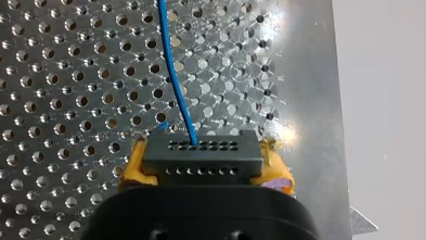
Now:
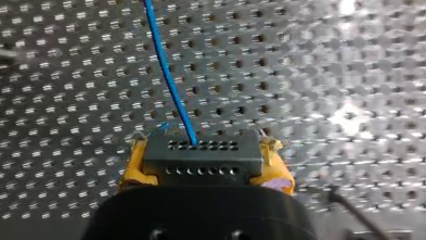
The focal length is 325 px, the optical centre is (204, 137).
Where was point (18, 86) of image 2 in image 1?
out of view
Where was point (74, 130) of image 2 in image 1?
out of view
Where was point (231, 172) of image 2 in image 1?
moved
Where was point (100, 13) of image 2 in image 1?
out of view
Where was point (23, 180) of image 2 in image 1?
out of view
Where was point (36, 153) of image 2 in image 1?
out of view
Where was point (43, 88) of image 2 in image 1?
out of view
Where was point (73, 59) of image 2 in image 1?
out of view
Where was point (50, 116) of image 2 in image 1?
out of view
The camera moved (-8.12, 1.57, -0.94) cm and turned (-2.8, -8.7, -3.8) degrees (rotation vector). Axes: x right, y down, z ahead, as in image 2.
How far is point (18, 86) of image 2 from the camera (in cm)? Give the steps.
Same point in image 1: out of view, so can't triangulate
Depth by eye ≈ 31.9 cm
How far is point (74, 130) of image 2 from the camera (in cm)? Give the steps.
Same point in image 1: out of view, so can't triangulate
Depth by eye ≈ 31.7 cm
